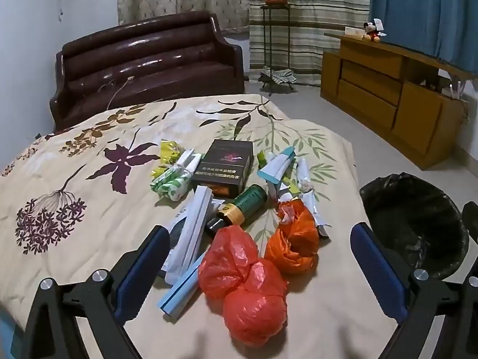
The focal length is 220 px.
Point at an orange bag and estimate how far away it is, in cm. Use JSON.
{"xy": [293, 247], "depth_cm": 16.5}
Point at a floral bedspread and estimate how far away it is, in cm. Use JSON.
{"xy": [74, 203], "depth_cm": 22.5}
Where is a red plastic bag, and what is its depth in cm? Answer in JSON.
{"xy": [255, 309], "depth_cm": 11.3}
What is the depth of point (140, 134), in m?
0.369
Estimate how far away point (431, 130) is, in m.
1.046
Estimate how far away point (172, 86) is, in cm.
175.5
